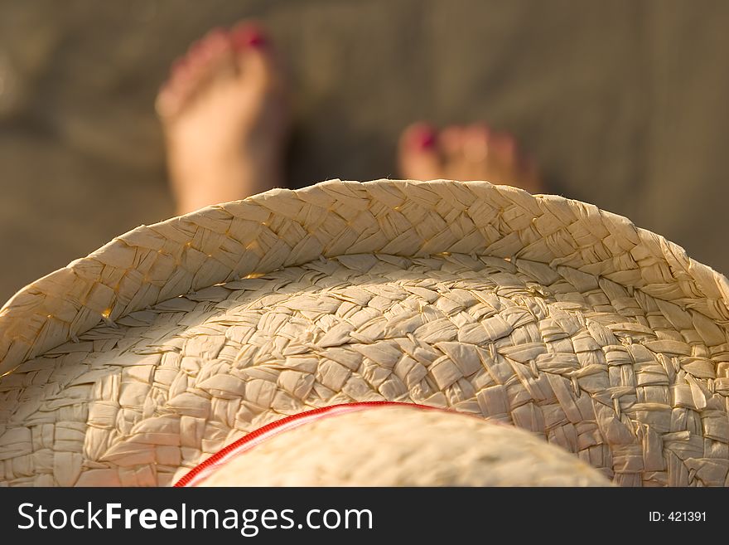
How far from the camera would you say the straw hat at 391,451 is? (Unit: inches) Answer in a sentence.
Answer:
The camera sees the straw hat at 391,451 at a depth of 15.0 in.
